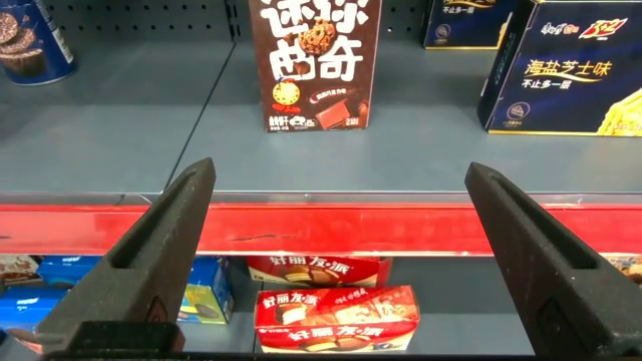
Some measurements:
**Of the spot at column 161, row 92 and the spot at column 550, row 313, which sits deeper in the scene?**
The spot at column 161, row 92.

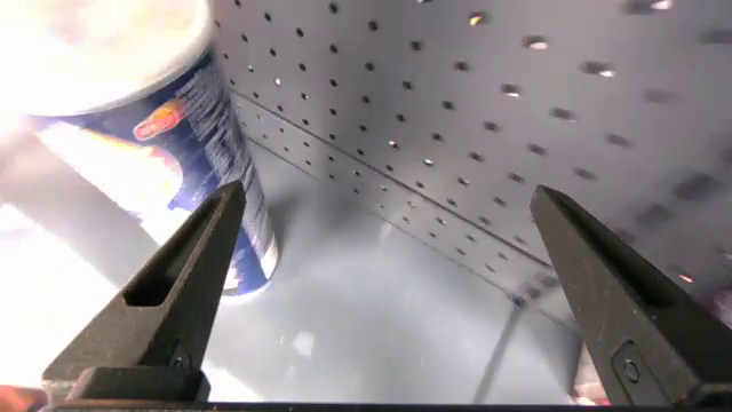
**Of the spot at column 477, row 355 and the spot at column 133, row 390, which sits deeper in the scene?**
The spot at column 477, row 355.

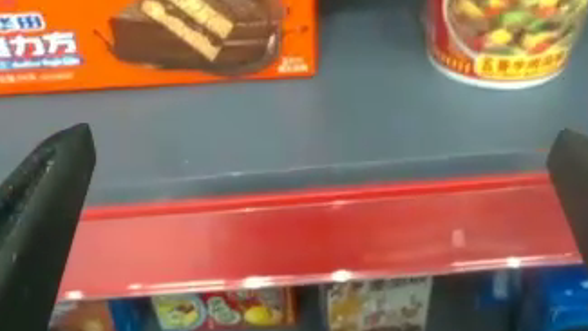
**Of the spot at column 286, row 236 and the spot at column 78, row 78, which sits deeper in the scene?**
The spot at column 78, row 78.

